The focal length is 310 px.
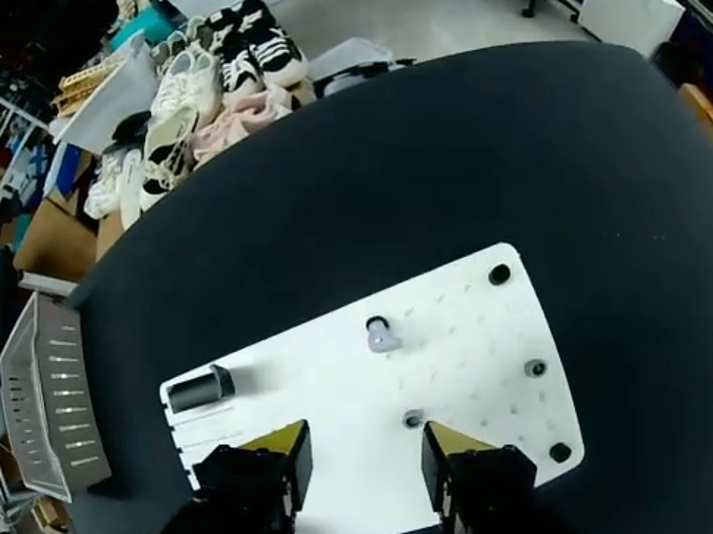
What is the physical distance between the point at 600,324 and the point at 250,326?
0.250 m

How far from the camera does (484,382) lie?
164 millimetres

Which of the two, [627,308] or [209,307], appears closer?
[627,308]

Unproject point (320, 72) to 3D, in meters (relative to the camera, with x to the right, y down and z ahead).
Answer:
(-0.174, -0.929, 1.254)

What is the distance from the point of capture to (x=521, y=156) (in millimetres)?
202

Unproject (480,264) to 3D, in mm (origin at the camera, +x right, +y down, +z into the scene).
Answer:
(77, -3, 182)

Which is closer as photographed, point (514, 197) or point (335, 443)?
point (335, 443)

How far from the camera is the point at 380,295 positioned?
0.628 ft

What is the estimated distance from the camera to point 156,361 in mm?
232

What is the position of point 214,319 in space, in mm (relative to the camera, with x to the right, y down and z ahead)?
(-113, 38, 225)

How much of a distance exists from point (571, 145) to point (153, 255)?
390 mm

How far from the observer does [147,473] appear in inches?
8.25

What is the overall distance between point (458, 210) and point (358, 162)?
8.4 cm

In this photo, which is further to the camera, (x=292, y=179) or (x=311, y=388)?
(x=292, y=179)

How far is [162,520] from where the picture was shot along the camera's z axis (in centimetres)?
19.3

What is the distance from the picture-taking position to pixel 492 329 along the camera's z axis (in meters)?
0.171

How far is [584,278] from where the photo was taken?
0.170m

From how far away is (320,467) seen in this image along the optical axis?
172 mm

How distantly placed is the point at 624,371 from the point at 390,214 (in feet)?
0.666

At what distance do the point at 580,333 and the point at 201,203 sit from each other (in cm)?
32.3

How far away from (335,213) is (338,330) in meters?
0.085
